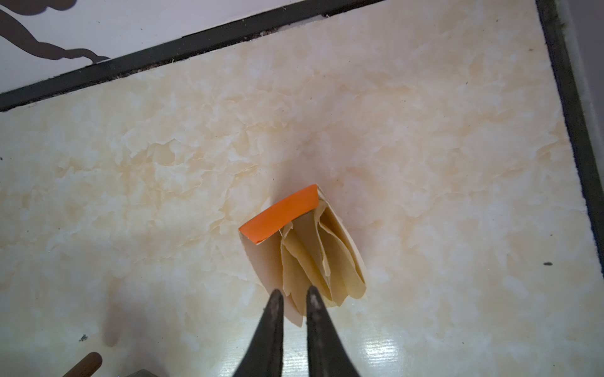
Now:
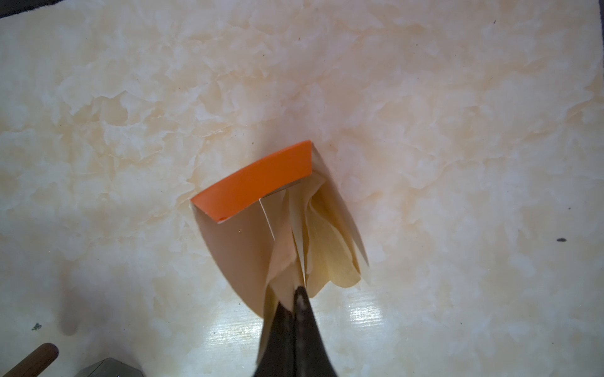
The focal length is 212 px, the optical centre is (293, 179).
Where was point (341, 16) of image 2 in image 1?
[343, 81]
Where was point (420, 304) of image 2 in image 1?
[423, 323]
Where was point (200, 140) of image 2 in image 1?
[231, 177]
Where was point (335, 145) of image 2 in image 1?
[341, 181]
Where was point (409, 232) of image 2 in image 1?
[409, 255]
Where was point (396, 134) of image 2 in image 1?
[392, 171]
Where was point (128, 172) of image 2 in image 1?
[171, 203]
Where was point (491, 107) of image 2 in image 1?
[471, 149]
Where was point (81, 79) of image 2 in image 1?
[140, 130]
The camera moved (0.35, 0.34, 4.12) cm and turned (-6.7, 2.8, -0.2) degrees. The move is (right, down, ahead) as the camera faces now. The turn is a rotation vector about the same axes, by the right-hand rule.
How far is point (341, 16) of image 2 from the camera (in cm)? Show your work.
Same point in image 1: (343, 81)
Lens distortion: small, but non-square pixels can throw off triangulation
Depth ≈ 18.3 cm
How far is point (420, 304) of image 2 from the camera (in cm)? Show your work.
Same point in image 1: (423, 323)
Lens distortion: small, but non-square pixels can throw off triangulation
Depth ≈ 19.9 cm
